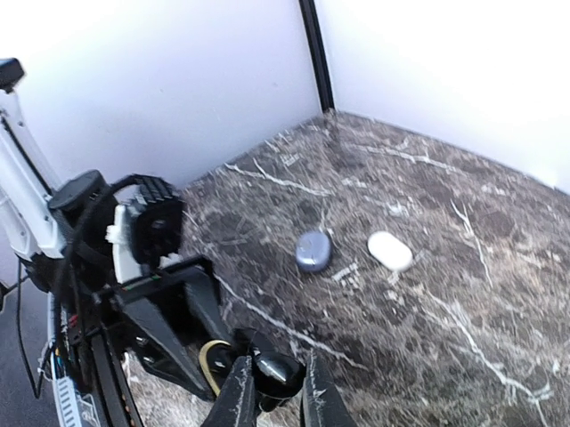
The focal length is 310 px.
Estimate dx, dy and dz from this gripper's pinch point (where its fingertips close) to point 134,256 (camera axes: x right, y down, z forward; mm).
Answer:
(-90, -25, 84)

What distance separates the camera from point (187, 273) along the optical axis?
0.219m

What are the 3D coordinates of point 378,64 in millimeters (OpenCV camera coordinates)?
(240, -355, 636)

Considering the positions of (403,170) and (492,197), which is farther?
(403,170)

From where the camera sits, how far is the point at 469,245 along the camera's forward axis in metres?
0.362

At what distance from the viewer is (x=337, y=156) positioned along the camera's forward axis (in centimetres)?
61.1

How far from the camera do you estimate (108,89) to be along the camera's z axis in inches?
20.45

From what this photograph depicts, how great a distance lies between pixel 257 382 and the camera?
0.081 metres

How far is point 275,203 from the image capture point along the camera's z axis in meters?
0.536

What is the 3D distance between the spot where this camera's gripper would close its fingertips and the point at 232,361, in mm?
72

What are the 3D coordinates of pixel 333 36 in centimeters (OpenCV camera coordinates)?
(14.8, -46.3, 69.1)

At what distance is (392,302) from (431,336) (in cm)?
6.5

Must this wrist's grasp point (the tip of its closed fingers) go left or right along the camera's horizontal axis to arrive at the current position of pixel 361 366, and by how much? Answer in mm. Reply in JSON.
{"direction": "right", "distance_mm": 88}

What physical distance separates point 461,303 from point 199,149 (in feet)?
2.028

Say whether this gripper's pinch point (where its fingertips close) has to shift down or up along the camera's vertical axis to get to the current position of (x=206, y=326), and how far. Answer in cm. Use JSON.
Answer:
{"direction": "down", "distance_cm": 2.2}

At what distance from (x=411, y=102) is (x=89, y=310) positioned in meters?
0.764

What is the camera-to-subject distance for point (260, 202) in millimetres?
550

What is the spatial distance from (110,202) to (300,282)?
0.254 m

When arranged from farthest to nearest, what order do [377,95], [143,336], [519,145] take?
[377,95] → [519,145] → [143,336]

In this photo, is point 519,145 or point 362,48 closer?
point 519,145

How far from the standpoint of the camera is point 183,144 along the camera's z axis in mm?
667

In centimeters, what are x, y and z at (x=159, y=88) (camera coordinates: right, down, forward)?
(-24.9, -26.9, 58.4)

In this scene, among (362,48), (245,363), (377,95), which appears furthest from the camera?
(377,95)

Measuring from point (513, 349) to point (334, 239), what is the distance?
0.284m

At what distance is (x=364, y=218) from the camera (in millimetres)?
454

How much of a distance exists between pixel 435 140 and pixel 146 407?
69.8cm

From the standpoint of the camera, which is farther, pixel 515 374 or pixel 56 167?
pixel 56 167
